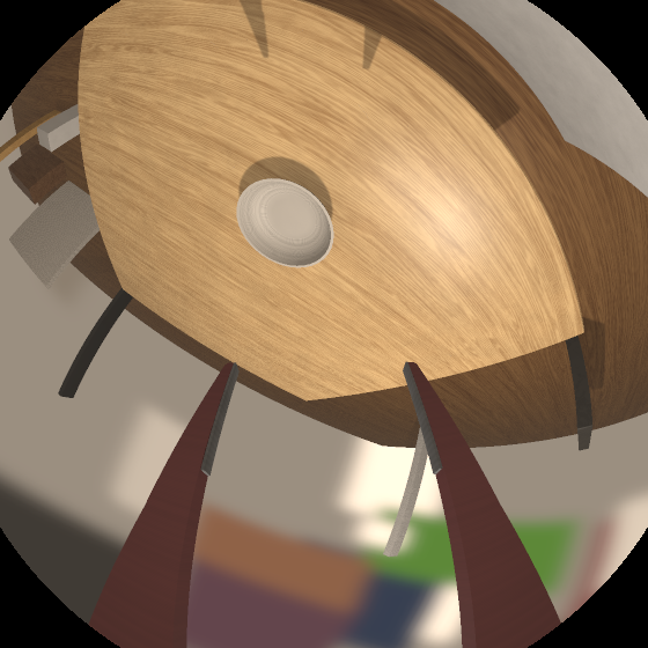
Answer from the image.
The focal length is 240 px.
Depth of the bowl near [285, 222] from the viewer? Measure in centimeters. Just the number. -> 26.0
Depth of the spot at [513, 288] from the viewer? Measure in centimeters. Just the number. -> 22.0
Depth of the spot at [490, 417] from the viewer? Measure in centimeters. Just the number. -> 206.7
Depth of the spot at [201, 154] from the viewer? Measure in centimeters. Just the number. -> 20.4
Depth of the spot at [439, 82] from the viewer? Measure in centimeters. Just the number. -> 9.6
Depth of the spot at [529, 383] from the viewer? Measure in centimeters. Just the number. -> 134.2
